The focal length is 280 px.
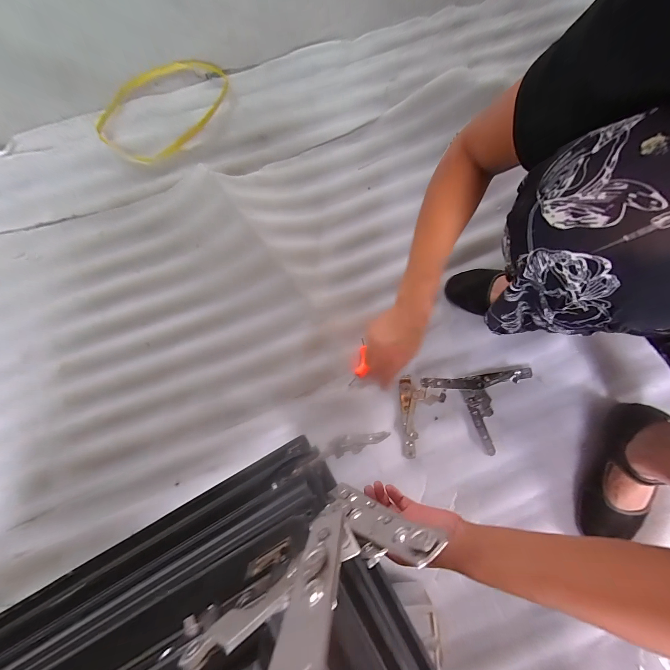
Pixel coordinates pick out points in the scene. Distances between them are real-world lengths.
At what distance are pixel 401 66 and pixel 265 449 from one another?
0.910m

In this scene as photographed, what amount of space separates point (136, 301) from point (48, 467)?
0.324 m

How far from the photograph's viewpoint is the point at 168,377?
53.3cm

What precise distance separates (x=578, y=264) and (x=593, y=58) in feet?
0.540

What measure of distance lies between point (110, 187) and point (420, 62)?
760 millimetres

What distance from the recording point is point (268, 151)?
649mm

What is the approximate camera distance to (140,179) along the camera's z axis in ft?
2.029

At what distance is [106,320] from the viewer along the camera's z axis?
0.552 m

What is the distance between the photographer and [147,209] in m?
0.589

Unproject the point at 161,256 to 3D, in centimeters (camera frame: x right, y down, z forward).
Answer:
(-35.6, -16.2, 58.2)

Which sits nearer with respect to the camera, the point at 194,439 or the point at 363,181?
the point at 194,439

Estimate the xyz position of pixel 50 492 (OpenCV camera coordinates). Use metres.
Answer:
(-0.492, 0.272, 0.491)

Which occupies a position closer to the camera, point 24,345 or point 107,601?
point 107,601

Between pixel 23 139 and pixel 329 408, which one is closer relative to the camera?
pixel 329 408

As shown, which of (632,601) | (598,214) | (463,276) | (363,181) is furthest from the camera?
(363,181)

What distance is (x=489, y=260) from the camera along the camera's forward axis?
0.593 meters

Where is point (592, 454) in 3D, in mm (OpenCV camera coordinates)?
(468, 216, 515)

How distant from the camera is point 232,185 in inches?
21.28

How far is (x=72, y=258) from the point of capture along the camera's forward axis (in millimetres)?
566

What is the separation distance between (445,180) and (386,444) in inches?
16.99

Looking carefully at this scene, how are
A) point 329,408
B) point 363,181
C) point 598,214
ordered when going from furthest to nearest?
point 363,181 → point 329,408 → point 598,214

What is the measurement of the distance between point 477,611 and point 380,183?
2.691ft

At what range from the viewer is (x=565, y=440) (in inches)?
20.40
